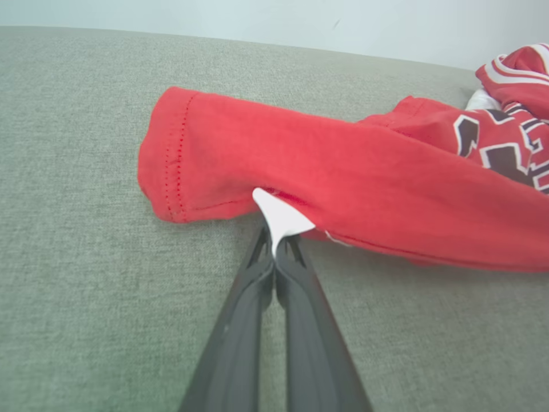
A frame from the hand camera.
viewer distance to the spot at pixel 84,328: 10 centimetres
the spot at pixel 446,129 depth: 14 centimetres
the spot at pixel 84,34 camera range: 29 centimetres
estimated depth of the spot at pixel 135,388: 10 centimetres
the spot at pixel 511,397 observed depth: 12 centimetres
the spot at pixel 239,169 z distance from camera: 11 centimetres
